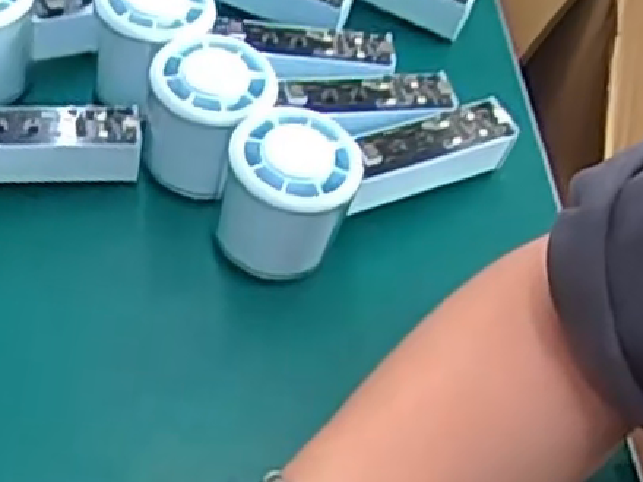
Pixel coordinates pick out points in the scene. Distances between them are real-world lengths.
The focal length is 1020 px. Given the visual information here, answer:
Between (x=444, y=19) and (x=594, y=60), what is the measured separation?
143 mm

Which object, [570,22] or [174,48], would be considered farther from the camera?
[570,22]

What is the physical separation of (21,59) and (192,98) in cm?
13.0

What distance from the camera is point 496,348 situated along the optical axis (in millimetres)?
373

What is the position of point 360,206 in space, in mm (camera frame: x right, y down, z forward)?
(18, -16, 486)

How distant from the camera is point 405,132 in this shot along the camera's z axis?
0.492m

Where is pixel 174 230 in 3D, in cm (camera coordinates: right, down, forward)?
(-7.3, -0.5, 50.2)

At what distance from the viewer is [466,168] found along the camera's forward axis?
51.4 centimetres

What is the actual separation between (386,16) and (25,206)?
24.0 centimetres

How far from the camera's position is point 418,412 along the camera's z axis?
1.191 ft

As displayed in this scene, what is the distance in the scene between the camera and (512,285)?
1.289 ft

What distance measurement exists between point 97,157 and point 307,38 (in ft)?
0.421

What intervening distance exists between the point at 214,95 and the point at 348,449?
7.13 inches

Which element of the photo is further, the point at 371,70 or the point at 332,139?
the point at 371,70

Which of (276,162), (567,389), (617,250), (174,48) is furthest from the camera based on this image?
(174,48)

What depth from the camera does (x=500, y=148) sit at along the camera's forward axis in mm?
516

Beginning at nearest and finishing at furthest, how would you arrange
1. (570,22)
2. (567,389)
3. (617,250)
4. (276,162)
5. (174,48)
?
(617,250) → (567,389) → (276,162) → (174,48) → (570,22)

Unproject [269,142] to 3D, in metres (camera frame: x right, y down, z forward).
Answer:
(-0.023, -0.043, 0.441)

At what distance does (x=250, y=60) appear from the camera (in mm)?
482

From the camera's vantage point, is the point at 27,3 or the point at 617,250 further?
the point at 27,3

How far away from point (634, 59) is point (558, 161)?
0.413 feet

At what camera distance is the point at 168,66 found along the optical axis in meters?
0.467

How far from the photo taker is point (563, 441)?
38.4 cm
